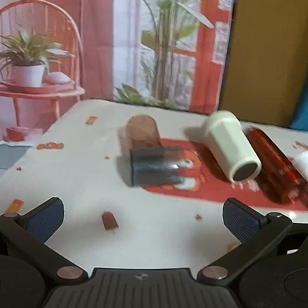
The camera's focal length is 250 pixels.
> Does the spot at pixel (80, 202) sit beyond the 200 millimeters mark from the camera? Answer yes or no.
yes
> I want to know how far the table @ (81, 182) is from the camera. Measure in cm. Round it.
43 centimeters
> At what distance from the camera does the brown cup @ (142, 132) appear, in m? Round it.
0.47 meters
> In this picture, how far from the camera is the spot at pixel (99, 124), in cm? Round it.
60 centimeters
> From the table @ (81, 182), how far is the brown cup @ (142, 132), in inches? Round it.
6 inches
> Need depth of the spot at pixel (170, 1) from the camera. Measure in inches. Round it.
27 inches
